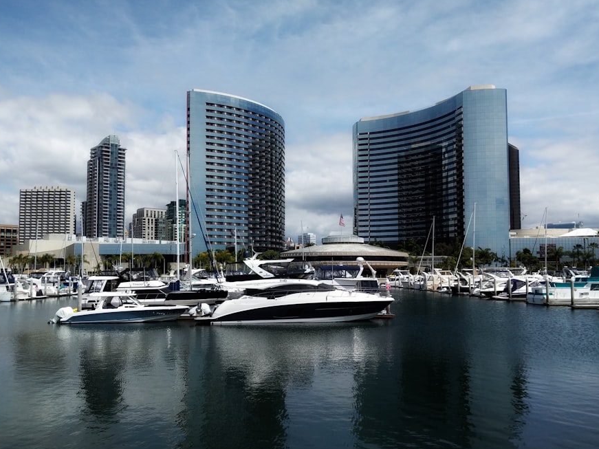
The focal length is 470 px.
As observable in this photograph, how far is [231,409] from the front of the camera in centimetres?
2142

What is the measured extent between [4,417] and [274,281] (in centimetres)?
3719

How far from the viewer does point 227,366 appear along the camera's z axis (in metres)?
30.2

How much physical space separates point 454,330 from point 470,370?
1672 cm

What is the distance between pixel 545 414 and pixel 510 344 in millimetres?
17429

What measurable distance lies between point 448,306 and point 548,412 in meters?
50.0

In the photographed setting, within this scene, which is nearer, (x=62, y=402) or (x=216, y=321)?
(x=62, y=402)

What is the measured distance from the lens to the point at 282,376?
89.5ft

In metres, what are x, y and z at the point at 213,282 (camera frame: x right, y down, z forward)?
(-13.63, 9.32, 74.66)

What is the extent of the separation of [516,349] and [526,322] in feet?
54.7

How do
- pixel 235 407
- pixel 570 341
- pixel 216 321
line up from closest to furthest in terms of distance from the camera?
pixel 235 407 → pixel 570 341 → pixel 216 321

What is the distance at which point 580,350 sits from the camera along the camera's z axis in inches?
1324

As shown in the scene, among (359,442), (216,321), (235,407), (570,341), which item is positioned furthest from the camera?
(216,321)

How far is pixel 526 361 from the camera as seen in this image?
1208 inches

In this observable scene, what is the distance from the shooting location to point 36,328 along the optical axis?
1843 inches

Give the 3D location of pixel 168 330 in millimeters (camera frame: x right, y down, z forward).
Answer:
(-12847, 10392, 45934)

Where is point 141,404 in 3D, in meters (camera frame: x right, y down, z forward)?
(-7.44, 8.49, 22.02)

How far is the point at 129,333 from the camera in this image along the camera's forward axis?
44154mm

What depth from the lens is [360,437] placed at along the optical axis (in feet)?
59.9

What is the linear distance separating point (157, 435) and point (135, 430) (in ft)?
3.77

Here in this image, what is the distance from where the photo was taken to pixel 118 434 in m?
18.4

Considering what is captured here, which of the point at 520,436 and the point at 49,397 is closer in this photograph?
the point at 520,436

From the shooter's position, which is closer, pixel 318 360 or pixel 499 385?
pixel 499 385
